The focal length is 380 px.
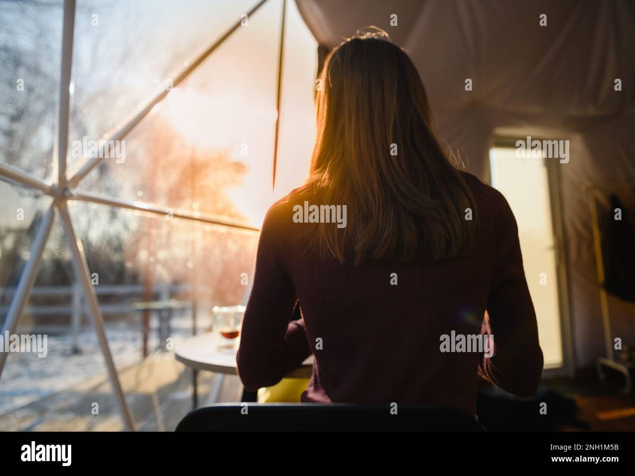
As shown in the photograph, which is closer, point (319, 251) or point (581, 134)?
point (319, 251)

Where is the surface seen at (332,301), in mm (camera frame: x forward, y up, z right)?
(644, -109, 26)

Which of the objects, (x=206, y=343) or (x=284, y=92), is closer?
(x=206, y=343)

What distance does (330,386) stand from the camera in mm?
682

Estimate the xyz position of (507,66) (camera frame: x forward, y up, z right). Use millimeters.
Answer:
(2874, 1305, 1449)

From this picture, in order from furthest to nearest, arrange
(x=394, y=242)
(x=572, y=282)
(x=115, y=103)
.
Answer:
1. (x=572, y=282)
2. (x=115, y=103)
3. (x=394, y=242)

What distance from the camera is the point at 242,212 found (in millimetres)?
2136

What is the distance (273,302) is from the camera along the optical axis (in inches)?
27.5

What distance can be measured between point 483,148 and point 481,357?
9.01ft

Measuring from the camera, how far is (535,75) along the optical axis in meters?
3.00

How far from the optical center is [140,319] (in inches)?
73.0

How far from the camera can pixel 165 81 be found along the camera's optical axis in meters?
1.82

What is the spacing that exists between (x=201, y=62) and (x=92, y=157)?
0.76 metres

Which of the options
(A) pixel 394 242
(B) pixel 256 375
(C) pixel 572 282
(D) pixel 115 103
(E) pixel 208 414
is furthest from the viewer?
(C) pixel 572 282

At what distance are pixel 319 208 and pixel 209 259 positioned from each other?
1.51 meters

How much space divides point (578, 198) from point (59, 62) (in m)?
4.10

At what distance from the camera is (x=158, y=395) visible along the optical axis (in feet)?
6.43

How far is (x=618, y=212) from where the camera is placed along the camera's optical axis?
3.43 meters

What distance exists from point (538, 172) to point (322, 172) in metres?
3.75

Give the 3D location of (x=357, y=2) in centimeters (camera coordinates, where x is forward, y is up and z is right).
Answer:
(234, 146, 25)

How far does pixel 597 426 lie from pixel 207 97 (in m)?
3.07

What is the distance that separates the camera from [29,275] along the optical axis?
1233mm
